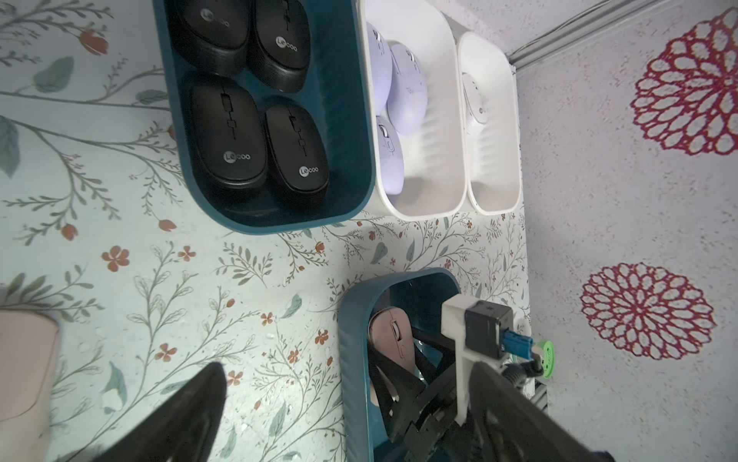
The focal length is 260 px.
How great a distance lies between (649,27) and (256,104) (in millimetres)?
711

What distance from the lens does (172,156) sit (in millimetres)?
215

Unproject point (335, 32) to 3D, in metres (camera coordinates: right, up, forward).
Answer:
(-0.016, 0.185, 0.259)

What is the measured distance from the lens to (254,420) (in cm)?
24.5

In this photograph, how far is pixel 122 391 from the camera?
193mm

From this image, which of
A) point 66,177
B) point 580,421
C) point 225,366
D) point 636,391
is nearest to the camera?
point 66,177

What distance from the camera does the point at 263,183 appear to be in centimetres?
24.1

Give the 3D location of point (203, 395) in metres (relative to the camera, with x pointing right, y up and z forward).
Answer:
(-0.040, -0.042, 0.070)

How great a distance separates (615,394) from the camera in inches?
21.44

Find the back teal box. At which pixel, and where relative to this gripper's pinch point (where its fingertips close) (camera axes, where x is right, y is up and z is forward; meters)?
[348,119], offset (-0.003, 0.156, 0.170)

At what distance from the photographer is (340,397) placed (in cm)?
29.8

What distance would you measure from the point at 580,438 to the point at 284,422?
736 millimetres

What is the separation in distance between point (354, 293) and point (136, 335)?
19.2 cm

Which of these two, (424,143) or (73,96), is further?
(424,143)

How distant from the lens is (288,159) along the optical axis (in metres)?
0.244

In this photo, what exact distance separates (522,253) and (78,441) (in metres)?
0.683

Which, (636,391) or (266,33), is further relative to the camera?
(636,391)

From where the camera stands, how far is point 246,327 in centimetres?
24.3
